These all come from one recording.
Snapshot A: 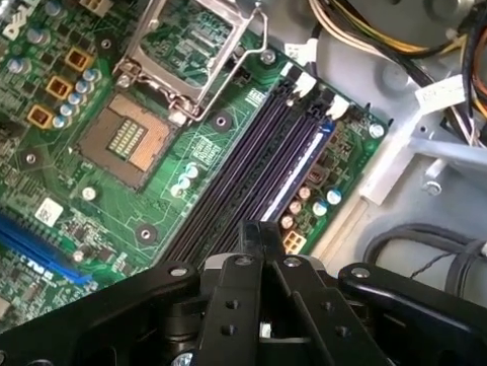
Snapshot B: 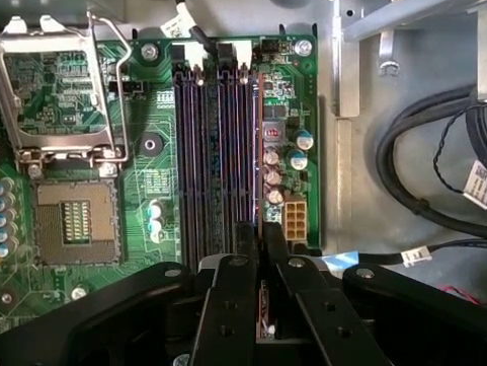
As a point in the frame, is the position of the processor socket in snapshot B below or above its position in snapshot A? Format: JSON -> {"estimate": "below"}
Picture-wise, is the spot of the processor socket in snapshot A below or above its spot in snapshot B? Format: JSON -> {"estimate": "above"}
